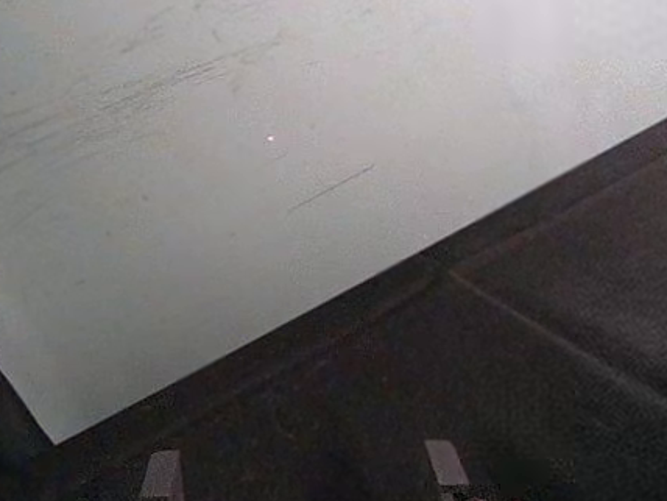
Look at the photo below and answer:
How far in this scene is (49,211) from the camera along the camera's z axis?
62.4 cm

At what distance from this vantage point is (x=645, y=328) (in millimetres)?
334

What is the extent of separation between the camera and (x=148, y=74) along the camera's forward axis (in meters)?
0.617

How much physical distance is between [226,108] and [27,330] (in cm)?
33.2

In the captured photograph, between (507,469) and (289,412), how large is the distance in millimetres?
127

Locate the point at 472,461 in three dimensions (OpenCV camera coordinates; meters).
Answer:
(0.065, 0.098, 0.298)

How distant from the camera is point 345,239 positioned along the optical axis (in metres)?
0.781

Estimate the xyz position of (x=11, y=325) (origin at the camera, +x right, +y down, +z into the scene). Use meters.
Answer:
(-0.355, 0.083, 0.651)

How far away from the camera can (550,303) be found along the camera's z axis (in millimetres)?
371

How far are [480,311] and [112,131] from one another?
43.1cm

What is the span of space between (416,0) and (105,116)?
1.240 ft

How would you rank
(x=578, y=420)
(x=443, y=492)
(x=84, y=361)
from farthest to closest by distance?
(x=84, y=361)
(x=578, y=420)
(x=443, y=492)

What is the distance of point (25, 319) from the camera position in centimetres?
65.5

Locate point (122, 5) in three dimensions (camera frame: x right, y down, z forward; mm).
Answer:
(-210, -244, 585)

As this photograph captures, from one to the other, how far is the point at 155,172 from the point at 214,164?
6.6cm

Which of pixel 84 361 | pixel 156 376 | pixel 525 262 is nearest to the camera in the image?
pixel 525 262

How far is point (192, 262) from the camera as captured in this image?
0.709 metres

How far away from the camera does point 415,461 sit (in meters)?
0.307

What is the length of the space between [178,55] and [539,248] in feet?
1.360

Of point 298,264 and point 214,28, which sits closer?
point 214,28

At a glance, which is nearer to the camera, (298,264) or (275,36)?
(275,36)

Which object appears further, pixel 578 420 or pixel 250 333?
pixel 250 333

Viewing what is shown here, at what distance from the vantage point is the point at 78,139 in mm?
611
